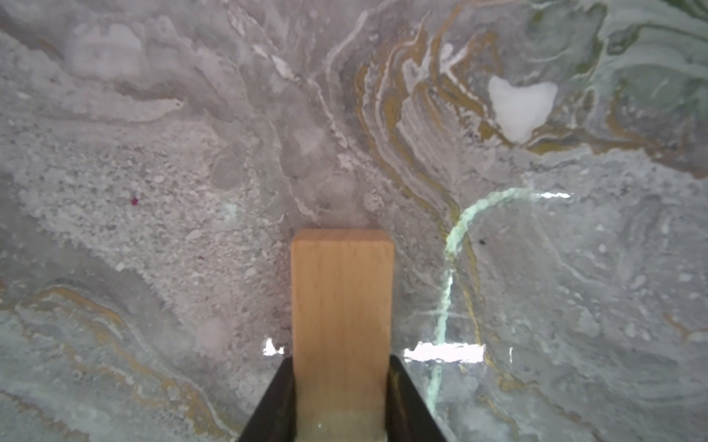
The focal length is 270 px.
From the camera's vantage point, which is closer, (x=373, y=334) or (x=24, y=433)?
(x=373, y=334)

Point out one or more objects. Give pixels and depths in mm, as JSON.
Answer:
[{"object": "tan wooden building block", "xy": [342, 296], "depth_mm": 78}]

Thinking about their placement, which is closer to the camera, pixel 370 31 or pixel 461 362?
pixel 370 31

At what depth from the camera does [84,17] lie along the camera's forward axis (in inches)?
3.03

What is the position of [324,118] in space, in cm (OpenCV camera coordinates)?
(-0.9, -3.0, 8.5)

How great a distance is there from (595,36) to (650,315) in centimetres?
9.0

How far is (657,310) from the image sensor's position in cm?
10.1

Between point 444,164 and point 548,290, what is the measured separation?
0.183 ft

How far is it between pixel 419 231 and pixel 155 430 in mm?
124

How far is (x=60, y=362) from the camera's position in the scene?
3.81 inches

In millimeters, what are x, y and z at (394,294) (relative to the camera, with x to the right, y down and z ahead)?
(14, 24, 96)

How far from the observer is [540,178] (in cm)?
9.1

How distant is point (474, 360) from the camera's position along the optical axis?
0.335ft

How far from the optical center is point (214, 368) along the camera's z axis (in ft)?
0.326

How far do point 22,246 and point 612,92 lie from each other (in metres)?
0.200

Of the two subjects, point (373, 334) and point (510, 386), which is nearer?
point (373, 334)

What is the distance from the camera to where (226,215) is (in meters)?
0.089

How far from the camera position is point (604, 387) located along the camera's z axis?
0.106 meters
